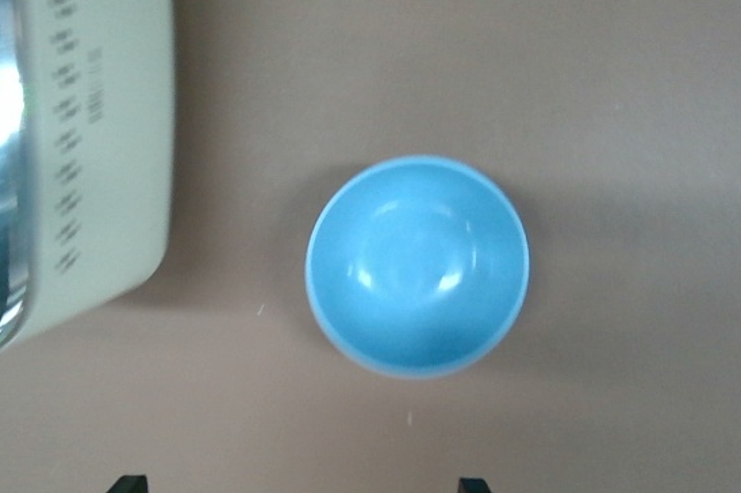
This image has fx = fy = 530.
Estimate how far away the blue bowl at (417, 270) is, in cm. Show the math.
Actual size ≈ 13.7 cm
Opposite edges: (306, 267), (528, 267)
Size in the image = 528 - 306 = 222 px
Distance = focal length * actual size / size in the image = 530 * 13.7 / 222 = 32.7 cm
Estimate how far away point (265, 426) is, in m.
0.410
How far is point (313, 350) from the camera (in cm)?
39.4
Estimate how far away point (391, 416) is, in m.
0.402
